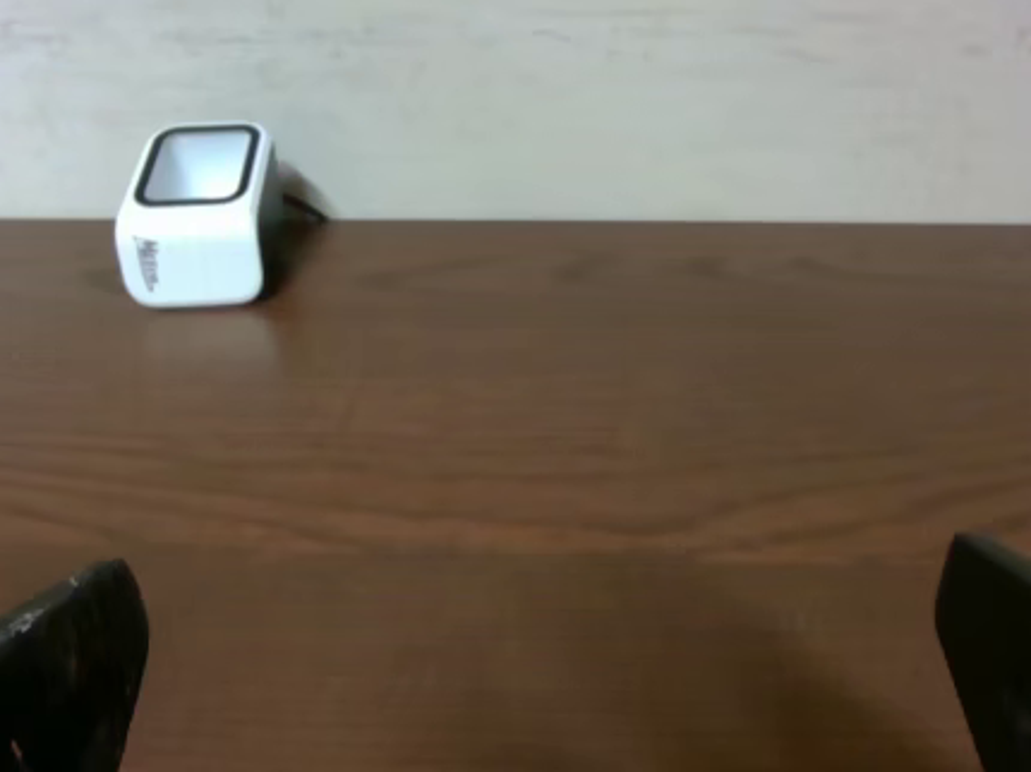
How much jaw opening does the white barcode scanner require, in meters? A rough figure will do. 0.09
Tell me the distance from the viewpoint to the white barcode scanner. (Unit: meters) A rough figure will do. 0.46
